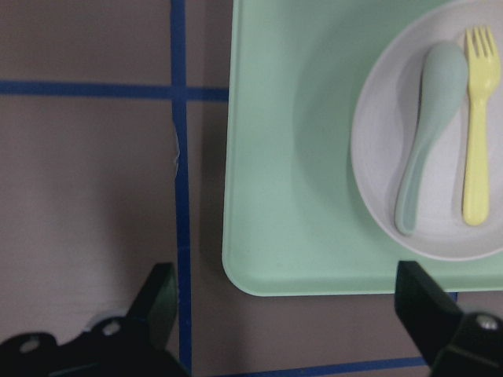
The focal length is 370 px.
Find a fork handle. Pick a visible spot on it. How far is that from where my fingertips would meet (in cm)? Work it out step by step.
Where the fingertips would meet: at (284, 276), depth ≈ 15.9 cm
Fork handle: at (475, 194), depth ≈ 29.9 cm
Forward = object depth − fingertip depth = 29.9 − 15.9 = 14.0 cm
Right of the fingertips ≈ 16.6 cm
Down from the fingertips ≈ -3.3 cm
Distance = √(forward² + right² + down²) = √(14.0² + 16.6² + (-3.3)²) = 22.0 cm
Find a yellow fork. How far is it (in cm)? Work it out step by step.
Position in the image: (484, 67)
Opposite edges: (480, 224), (483, 27)
Span in the image = √((483 − 480)² + (224 − 27)²) = 197 px
True span ≈ 15.5 cm
Distance from the camera = focal length × true span ÷ span in the image = 370 × 15.5 ÷ 197 = 29.1 cm
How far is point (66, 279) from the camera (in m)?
0.28
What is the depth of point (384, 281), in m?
0.32
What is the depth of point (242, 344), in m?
0.31
